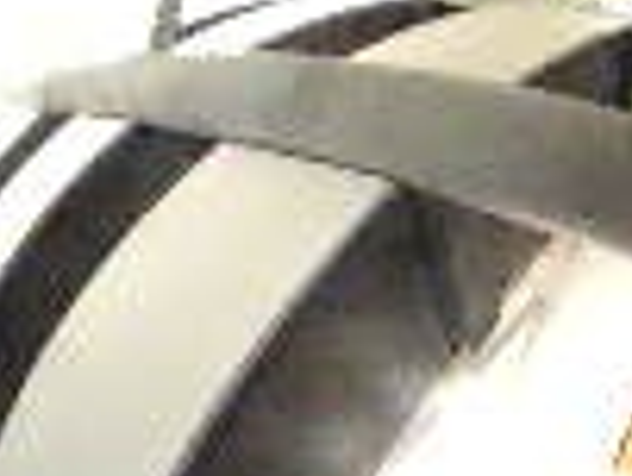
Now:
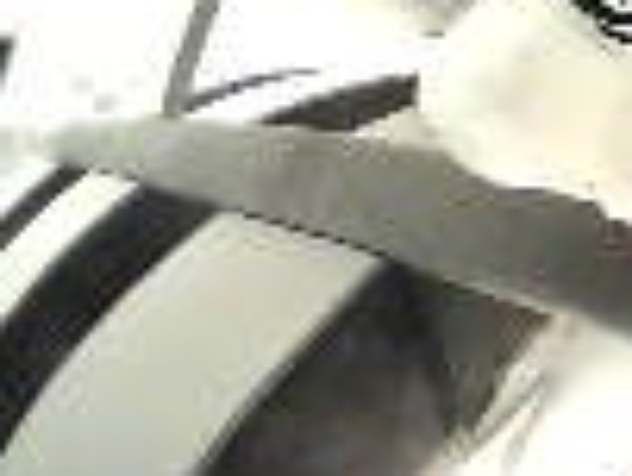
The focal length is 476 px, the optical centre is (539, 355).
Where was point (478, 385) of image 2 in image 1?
[482, 308]
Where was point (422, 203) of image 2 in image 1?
[435, 128]
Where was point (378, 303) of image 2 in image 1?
[387, 230]
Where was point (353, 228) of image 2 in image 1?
[363, 154]
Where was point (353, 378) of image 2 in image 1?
[366, 304]
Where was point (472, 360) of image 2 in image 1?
[476, 283]
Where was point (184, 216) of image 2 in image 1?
[183, 151]
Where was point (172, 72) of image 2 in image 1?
[159, 9]
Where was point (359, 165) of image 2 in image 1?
[368, 91]
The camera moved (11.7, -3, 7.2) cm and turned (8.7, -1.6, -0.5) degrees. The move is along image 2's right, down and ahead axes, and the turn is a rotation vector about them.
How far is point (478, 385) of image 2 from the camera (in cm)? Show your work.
Same point in image 1: (482, 308)
Lens distortion: small
With the camera's turn undone = (482, 308) rotated by (-8.7, 1.6, 0.5) degrees = (496, 380)
Shift in x = 496 - 478 = 18 px
Pixels from centre = 496 - 539 = -43 px
Depth = (focal length × move right - pixels from centre × move ahead) / shift = (476 × 11.7 - (-43) × 7.2) / 18 = (5569.2 - (-309.6)) / 18 = 5878.8 / 18 = 326.6 cm
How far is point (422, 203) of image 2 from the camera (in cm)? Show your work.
Same point in image 1: (435, 128)
Lens distortion: too large to triangulate
Depth by eye ≈ 201.2 cm
